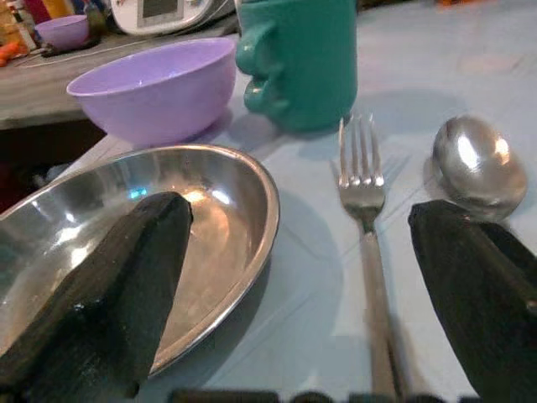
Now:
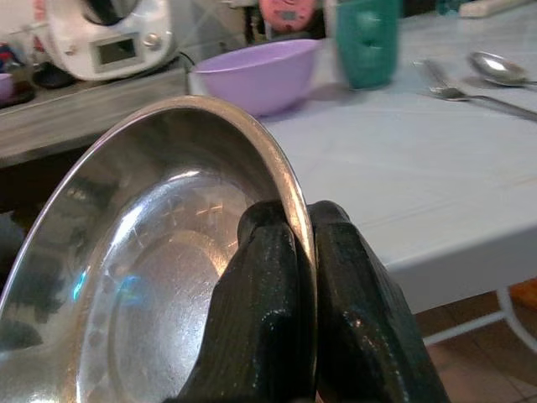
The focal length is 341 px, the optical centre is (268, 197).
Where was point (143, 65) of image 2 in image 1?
[182, 22]
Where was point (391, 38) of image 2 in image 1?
[314, 67]
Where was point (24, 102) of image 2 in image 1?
[88, 48]
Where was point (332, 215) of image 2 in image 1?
on the gripper
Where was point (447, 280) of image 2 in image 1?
out of view
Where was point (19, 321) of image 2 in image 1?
out of view
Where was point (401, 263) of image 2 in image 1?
out of view
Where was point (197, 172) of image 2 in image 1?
out of view
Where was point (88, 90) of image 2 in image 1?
[132, 44]
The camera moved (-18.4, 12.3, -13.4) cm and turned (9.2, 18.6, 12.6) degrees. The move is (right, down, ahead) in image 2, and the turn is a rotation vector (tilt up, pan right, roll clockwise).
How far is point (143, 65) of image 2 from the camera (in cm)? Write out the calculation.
Match in image 1: (182, 22)
Lens distortion: small
Corrected for the turn = (182, 22) rotated by (-9.2, -18.6, -12.6) degrees = (24, 101)
Shift in x = 24 - 143 = -119 px
Pixels from centre = 24 - 268 = -244 px
Depth = (focal length × move right - pixels from centre × move ahead) / shift = (341 × (-18.4) - (-244) × (-13.4)) / (-119) = (-6274.4 - 3269.6) / (-119) = -9544 / (-119) = 80.2 cm
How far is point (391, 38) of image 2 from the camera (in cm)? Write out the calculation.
Match in image 1: (314, 67)
Lens distortion: small
Corrected for the turn = (314, 67) rotated by (-9.2, -18.6, -12.6) degrees = (180, 130)
Shift in x = 180 - 391 = -211 px
Pixels from centre = 180 - 268 = -88 px
Depth = (focal length × move right - pixels from centre × move ahead) / shift = (341 × (-18.4) - (-88) × (-13.4)) / (-211) = (-6274.4 - 1179.2) / (-211) = -7453.6 / (-211) = 35.3 cm
